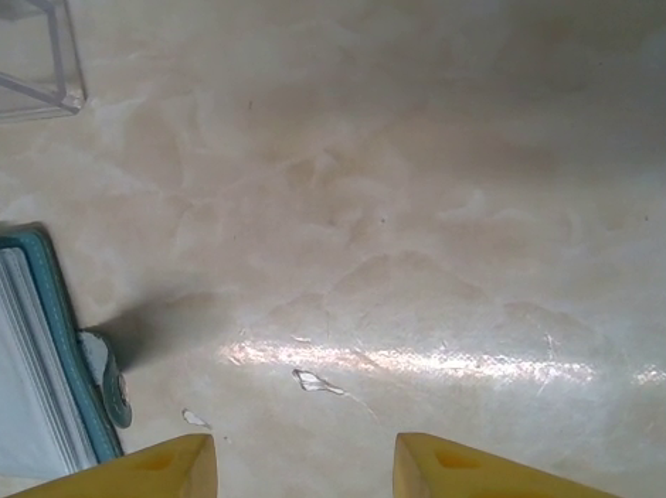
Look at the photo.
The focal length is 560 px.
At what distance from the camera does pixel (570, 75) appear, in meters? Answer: 0.130 m.
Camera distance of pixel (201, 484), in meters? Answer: 0.082 m.
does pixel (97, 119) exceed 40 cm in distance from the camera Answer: No.
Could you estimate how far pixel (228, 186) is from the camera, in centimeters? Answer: 16.5 cm.
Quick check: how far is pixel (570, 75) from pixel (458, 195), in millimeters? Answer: 38 mm.
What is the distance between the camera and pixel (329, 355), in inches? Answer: 6.8 in.
